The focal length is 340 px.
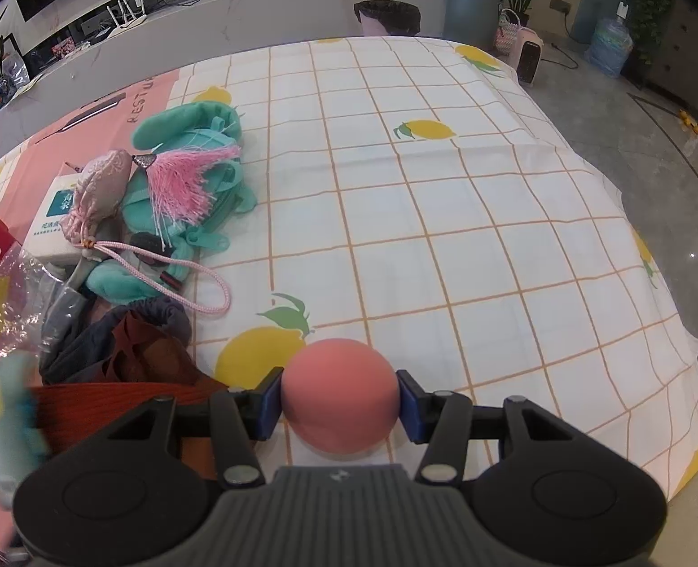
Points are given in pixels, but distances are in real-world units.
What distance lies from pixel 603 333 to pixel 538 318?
0.177 ft

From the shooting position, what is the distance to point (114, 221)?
19.5 cm

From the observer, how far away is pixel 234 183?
0.208m

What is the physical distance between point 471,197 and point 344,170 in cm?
9.4

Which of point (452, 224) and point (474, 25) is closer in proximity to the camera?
point (452, 224)

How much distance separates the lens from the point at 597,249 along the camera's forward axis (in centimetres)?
20.5

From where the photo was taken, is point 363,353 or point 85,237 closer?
point 363,353

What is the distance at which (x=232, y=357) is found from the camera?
176 mm

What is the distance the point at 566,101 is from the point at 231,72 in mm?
1434

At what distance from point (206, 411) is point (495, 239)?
7.73 inches

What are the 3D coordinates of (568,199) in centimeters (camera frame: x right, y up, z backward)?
(17.8, 7.0, -22.6)

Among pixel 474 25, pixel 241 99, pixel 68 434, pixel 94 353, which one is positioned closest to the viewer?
pixel 68 434

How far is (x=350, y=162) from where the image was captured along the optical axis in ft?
0.801

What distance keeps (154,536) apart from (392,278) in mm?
176

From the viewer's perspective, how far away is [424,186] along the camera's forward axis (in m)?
0.231

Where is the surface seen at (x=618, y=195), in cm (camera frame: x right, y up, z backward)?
(32.0, 10.8, -29.5)

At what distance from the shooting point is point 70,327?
161 millimetres

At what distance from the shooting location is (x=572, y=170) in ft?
0.782

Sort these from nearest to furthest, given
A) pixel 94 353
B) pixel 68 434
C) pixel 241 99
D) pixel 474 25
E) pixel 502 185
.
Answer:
pixel 68 434 → pixel 94 353 → pixel 502 185 → pixel 241 99 → pixel 474 25

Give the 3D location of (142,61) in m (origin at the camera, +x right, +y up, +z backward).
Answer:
(-0.958, 1.061, -1.103)

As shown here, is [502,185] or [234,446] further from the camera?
[502,185]

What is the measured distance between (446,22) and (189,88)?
55.11 inches

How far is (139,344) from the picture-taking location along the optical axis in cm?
15.1
